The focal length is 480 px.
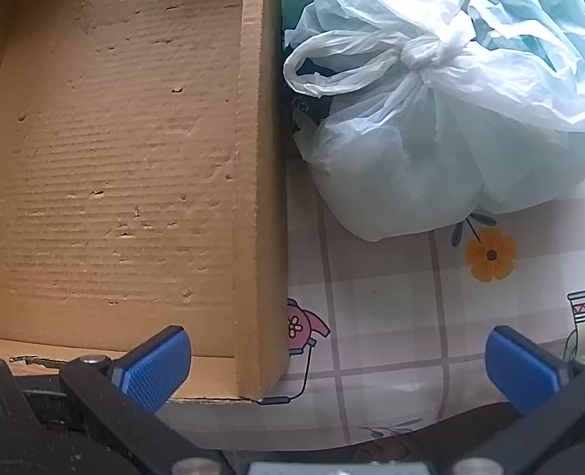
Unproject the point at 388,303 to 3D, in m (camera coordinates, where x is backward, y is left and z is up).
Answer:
(-0.311, -0.063, -0.044)

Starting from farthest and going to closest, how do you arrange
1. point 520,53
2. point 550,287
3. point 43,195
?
point 43,195 > point 550,287 > point 520,53

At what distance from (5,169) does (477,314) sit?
390mm

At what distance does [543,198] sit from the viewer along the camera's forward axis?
10.41 inches

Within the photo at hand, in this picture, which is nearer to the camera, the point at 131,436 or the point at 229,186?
the point at 131,436

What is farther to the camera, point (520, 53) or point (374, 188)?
point (374, 188)

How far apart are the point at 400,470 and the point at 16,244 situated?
37.6 centimetres

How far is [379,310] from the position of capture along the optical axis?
0.311 m

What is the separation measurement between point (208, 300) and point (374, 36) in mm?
201

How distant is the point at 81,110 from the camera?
0.351 meters

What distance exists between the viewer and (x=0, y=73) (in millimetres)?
366

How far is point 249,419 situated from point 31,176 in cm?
25.7

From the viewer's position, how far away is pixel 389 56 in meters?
0.213

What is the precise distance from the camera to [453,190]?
240mm

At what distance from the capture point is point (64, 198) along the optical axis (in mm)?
345

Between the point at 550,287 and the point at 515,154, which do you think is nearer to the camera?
the point at 515,154

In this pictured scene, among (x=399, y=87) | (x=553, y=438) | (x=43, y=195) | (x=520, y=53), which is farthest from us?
(x=43, y=195)

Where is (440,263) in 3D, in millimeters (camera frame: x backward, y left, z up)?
(-308, -98, -18)

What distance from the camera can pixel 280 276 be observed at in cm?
28.6

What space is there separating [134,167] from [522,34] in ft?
0.895

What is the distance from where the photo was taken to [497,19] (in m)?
0.196

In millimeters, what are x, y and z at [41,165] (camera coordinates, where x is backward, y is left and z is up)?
(-351, 206, 56)

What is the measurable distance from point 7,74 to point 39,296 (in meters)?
0.205
